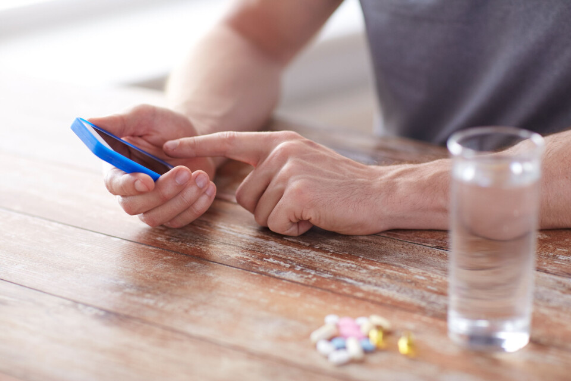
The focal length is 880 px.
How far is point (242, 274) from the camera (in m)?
0.686
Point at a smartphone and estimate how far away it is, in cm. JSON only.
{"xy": [119, 150], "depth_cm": 75.5}
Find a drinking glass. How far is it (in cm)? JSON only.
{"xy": [493, 236], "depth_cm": 56.7}
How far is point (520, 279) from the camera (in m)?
0.579
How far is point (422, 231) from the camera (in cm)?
75.1
